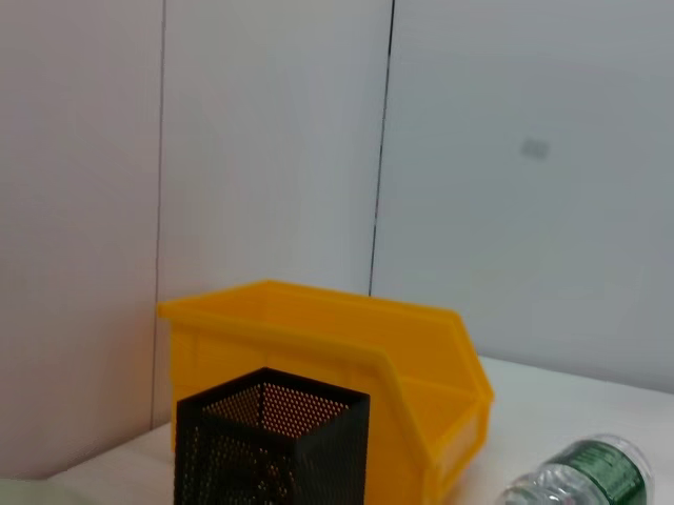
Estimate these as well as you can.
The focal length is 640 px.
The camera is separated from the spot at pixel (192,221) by 55.5 centimetres.
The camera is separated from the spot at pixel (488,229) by 80.0 centimetres.
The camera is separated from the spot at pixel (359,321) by 52.4 centimetres.
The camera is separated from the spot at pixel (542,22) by 75.1 centimetres.
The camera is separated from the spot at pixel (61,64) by 43.0 centimetres.
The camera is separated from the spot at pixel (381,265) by 87.1 centimetres.
